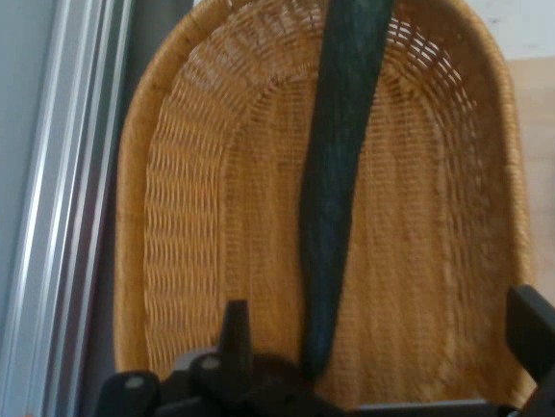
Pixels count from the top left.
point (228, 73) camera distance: 428 millimeters
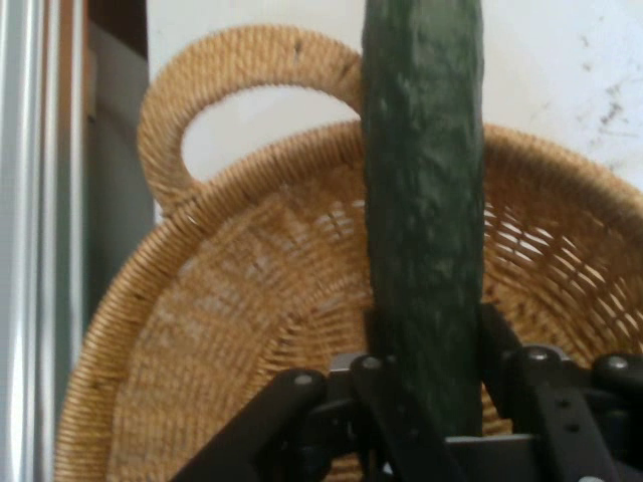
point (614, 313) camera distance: 237 millimeters
